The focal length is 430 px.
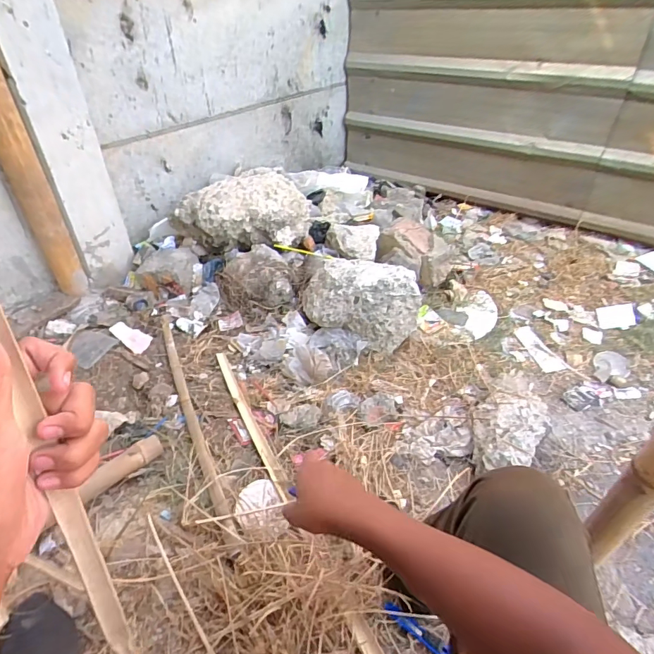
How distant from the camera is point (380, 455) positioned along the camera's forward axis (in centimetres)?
100.5

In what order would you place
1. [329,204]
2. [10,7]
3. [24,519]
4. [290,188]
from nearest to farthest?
[24,519] < [10,7] < [290,188] < [329,204]

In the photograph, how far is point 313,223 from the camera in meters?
1.63

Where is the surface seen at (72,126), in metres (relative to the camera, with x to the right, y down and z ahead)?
(-0.716, -0.564, 1.199)

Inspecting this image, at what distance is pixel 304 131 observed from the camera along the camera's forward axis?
196.6 centimetres

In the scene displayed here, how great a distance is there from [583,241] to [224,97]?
1458mm

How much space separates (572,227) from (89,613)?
73.37 inches

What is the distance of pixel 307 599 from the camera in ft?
2.34

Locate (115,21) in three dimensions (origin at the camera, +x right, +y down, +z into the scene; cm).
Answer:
(-60.9, -88.1, 123.0)

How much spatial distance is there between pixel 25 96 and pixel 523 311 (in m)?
1.54

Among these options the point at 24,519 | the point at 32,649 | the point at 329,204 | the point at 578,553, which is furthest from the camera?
the point at 329,204

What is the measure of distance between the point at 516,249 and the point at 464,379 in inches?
29.39

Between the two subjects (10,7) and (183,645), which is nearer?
(183,645)

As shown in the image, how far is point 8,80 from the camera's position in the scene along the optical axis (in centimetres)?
104.3

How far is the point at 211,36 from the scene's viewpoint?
1450 mm

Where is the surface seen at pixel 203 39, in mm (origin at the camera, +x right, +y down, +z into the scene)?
(-415, -964, 1431)

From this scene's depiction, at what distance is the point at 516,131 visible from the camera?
1.68m

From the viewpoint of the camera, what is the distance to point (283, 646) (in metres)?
0.69

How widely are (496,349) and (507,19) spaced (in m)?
1.19

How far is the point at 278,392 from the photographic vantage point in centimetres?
115.3

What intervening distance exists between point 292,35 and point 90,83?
820 millimetres

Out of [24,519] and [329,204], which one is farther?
[329,204]

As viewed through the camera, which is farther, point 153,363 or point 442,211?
point 442,211
